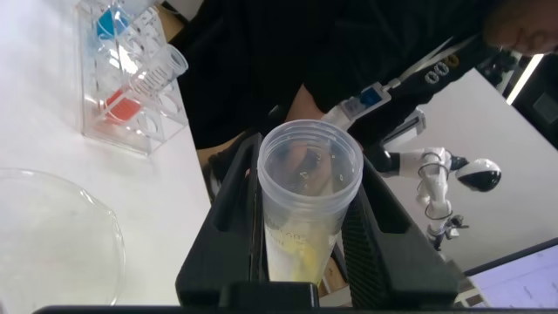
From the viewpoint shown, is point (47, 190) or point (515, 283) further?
point (515, 283)

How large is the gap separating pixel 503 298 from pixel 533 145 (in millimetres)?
1254

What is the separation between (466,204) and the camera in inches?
94.41

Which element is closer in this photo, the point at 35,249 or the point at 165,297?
the point at 35,249

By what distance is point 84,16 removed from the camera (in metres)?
0.391

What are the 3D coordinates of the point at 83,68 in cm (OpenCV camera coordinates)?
(-23.3, -11.1, 33.8)

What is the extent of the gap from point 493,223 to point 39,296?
2.868 metres

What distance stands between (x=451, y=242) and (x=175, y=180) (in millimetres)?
2652

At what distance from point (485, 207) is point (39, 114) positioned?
2.882 metres

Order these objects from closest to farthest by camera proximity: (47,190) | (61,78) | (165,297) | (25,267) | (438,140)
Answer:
(25,267) < (47,190) < (165,297) < (61,78) < (438,140)

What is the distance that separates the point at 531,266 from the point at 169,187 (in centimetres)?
265.4

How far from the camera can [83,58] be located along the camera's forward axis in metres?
0.349

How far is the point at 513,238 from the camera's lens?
7.197 ft

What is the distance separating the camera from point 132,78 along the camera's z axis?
0.949 ft

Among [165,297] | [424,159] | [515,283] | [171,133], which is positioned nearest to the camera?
[165,297]

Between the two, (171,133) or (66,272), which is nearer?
(66,272)

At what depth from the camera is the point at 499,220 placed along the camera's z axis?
89.22 inches

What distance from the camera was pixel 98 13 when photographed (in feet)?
1.328

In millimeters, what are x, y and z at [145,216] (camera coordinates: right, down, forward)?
(-139, 60, 299)

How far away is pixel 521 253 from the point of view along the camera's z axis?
2061 millimetres

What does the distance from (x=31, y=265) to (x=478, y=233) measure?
2840 mm

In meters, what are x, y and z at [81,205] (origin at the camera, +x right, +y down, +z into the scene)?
(-0.172, 0.040, 0.247)

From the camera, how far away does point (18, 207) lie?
0.206 m
